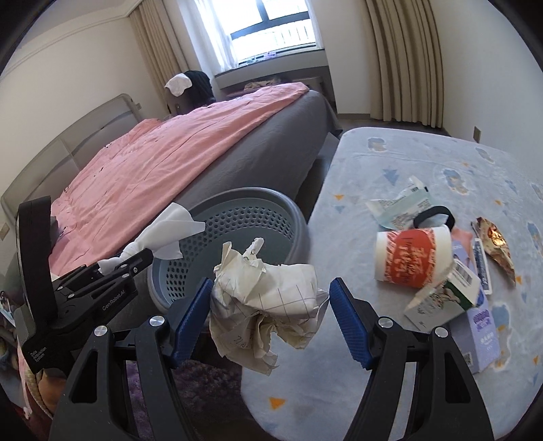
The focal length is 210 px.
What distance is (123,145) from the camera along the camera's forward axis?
55.68 inches

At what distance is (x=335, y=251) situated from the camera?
25.9 cm

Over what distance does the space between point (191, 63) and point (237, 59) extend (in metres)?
0.72

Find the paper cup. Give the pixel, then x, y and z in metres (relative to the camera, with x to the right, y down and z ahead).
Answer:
(412,256), at (0.133, 0.028, 0.164)

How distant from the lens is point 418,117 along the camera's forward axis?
1.35 meters

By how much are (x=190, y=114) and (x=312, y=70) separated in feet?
4.66

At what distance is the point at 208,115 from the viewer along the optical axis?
2.276 ft

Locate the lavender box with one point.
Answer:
(482, 334)

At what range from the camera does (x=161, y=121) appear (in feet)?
4.99

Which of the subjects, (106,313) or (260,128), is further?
(260,128)

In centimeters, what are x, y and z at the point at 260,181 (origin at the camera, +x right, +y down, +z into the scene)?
(-3.4, -12.6, 56.7)

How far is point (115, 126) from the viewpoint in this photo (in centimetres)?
155.5

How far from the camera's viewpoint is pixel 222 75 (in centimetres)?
205.6

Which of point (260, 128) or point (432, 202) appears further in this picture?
point (260, 128)

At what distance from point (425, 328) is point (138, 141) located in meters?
1.56

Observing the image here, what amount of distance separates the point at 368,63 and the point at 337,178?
5.664 ft

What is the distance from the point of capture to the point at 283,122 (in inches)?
27.06

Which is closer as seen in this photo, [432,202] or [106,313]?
[106,313]

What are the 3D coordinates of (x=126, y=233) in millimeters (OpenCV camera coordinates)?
(-289, 13, 338)
